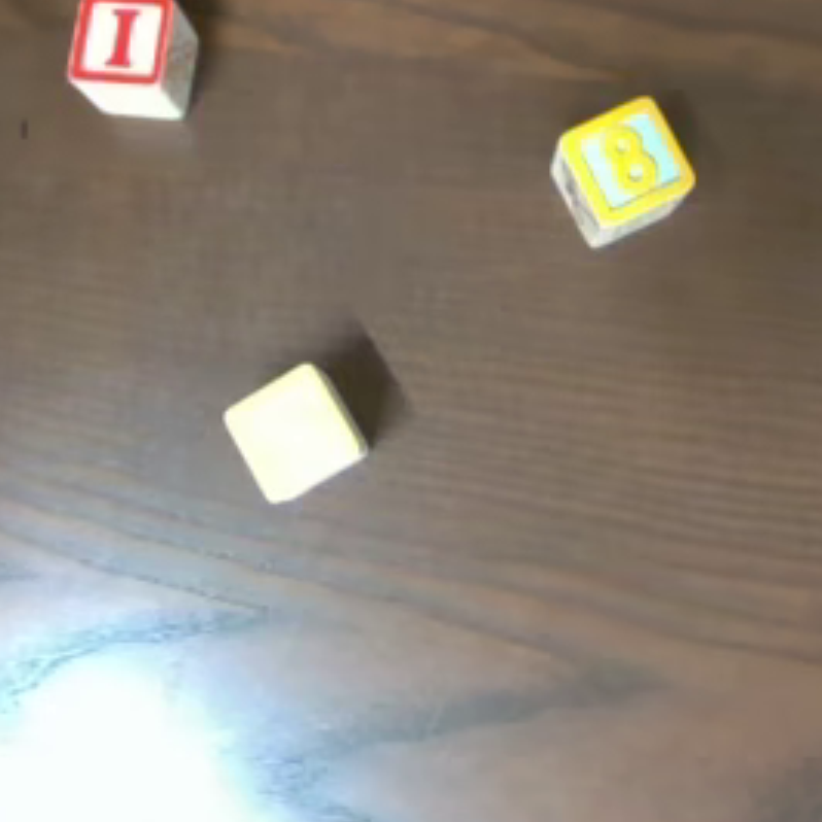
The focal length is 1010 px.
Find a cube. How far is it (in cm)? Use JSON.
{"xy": [295, 431], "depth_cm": 28.4}
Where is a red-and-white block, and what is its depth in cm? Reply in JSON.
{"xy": [137, 47], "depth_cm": 30.6}
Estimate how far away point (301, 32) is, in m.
0.333
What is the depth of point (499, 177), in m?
0.317
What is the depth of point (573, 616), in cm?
29.5
